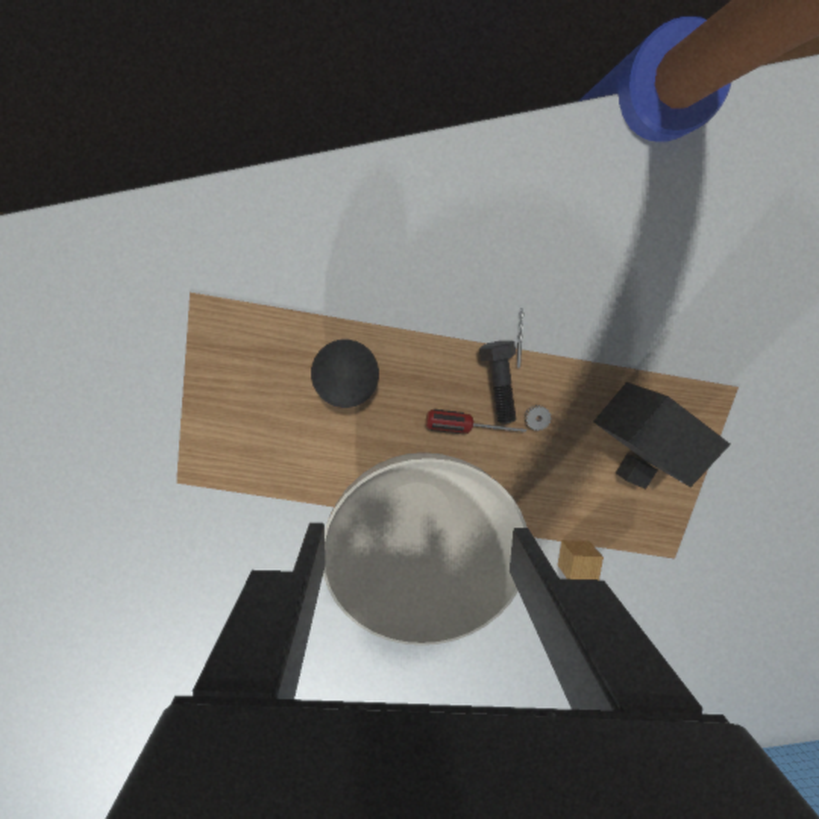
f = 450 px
**Still short of the bolt after the jaws advance 0.2 m straight ahead?**
Yes.

**Is the bowl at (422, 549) beyond where the jaws end up after a 0.6 m advance along their pointing direction?**
No.

**the move, not forward, that aims the claw at the drill bit at (519, 342)?**
Right by 0.124 m and up by 0.042 m.

**What is the separation between the fingertips and the screwdriver at (455, 422)?**
0.313 m.

